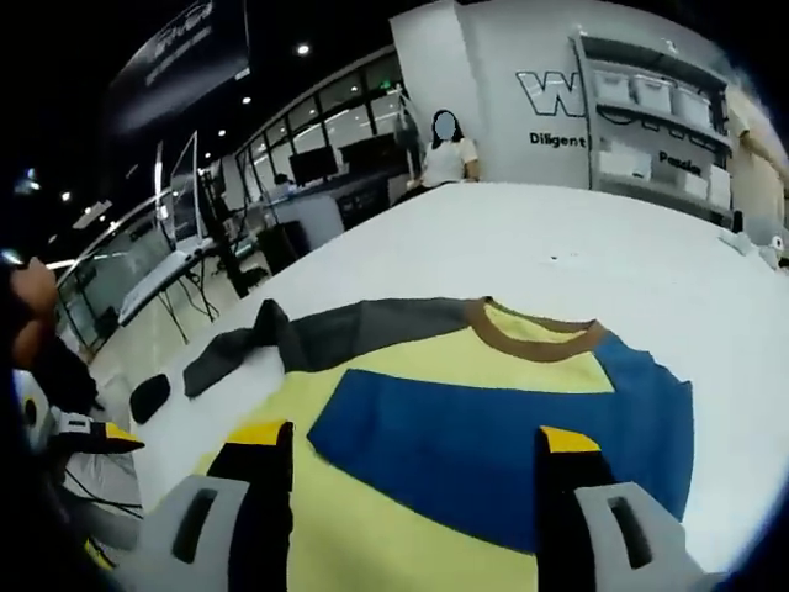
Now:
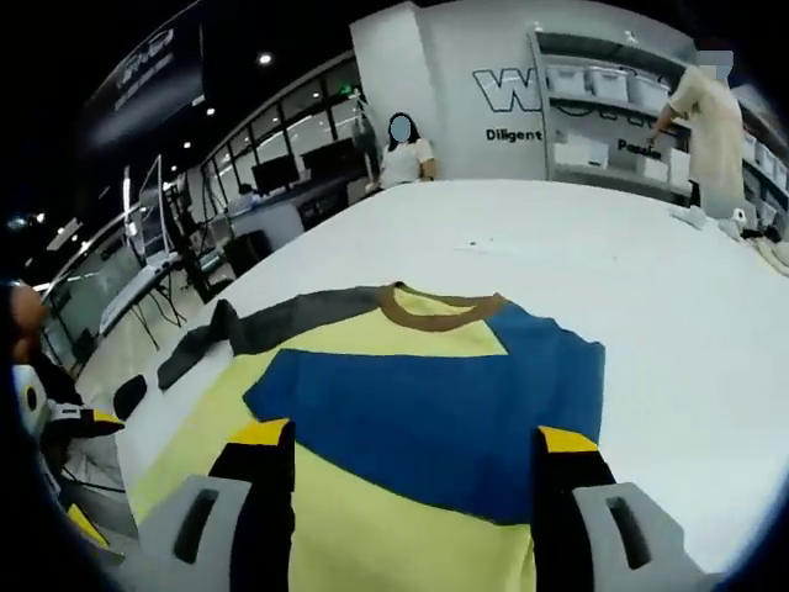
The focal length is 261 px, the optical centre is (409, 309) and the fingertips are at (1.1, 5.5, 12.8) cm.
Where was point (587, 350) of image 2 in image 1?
[679, 390]
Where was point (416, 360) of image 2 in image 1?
[519, 395]
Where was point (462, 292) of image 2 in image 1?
[557, 316]
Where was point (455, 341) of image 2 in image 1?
[561, 373]
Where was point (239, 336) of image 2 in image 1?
[293, 346]
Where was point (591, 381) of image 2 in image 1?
[684, 426]
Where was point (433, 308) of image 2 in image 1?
[533, 333]
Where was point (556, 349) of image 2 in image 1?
[654, 388]
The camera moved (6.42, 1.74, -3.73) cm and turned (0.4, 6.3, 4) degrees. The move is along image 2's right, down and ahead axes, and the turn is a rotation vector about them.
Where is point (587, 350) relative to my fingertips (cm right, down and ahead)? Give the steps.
In image 1: (679, 390)
Lens distortion: too large to triangulate
Depth by eye ≈ 17.8 cm
Right of the camera ≈ 14.8 cm
Down from the camera ≈ 3.5 cm
Offset = (right, down, depth) - fingertips = (14.8, 3.5, 17.8) - (1.1, 5.5, 12.8) = (13.7, -2.0, 5.0) cm
Between the fingers? no
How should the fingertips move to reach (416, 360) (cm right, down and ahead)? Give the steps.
In image 1: (519, 395)
Lens distortion: too large to triangulate
Depth by eye ≈ 21.6 cm
Right of the camera = (x - centre x) · depth / focal length = (416 - 409) · 21.6 / 261 = 0.6 cm
Down from the camera = (y - centre y) · depth / focal length = (360 - 309) · 21.6 / 261 = 4.2 cm
Offset = (right, down, depth) - fingertips = (0.6, 4.2, 21.6) - (1.1, 5.5, 12.8) = (-0.5, -1.3, 8.8) cm
Between the fingers? no
